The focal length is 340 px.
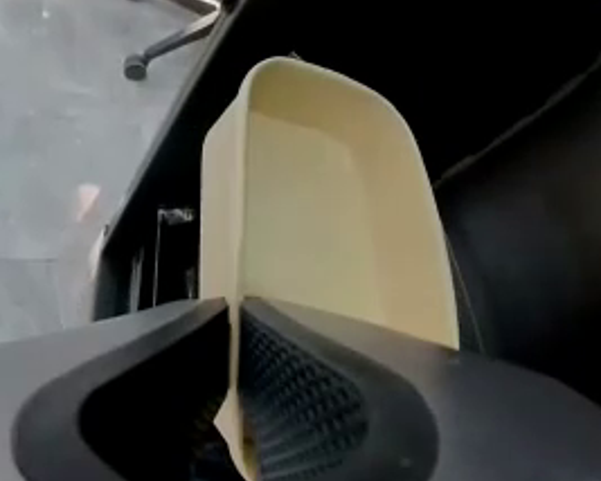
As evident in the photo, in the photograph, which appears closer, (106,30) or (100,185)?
(100,185)

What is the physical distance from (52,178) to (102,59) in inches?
14.94

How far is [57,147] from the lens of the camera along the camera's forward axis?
55.4 centimetres

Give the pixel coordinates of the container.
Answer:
(338, 212)

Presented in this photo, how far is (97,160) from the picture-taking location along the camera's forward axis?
1.979 feet

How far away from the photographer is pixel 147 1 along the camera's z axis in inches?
33.77

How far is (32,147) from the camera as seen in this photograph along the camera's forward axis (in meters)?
0.522

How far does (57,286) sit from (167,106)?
19.70 inches

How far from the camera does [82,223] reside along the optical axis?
0.549m

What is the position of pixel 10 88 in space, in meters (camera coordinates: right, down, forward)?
(-0.615, -0.287, 0.512)

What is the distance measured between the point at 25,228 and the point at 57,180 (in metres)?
0.112

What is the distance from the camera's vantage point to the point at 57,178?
0.540m

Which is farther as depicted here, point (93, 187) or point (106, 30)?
point (106, 30)

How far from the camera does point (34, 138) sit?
0.529 metres

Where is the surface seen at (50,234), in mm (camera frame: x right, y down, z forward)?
(-427, 14, 507)

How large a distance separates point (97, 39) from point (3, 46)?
0.255m

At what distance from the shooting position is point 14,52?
533 millimetres
